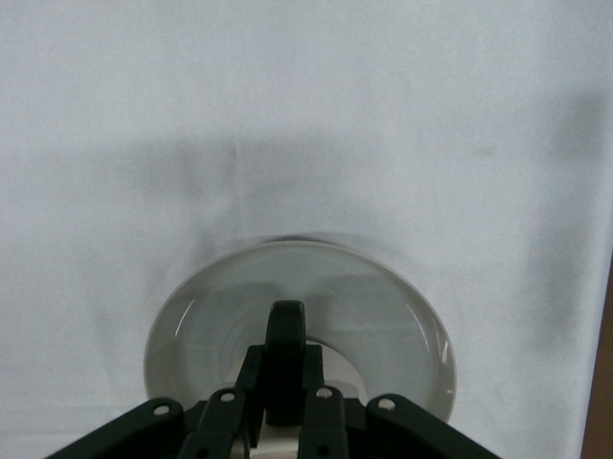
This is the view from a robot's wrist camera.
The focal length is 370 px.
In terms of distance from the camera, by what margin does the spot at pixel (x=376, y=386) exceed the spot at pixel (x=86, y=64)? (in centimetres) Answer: ~3.4 cm
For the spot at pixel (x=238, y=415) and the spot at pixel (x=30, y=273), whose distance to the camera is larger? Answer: The spot at pixel (x=30, y=273)
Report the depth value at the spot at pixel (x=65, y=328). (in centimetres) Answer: ~23.9 cm
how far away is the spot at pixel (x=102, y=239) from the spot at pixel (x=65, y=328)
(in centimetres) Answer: ~7.1 cm
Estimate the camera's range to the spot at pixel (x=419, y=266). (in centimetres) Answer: ~21.4 cm
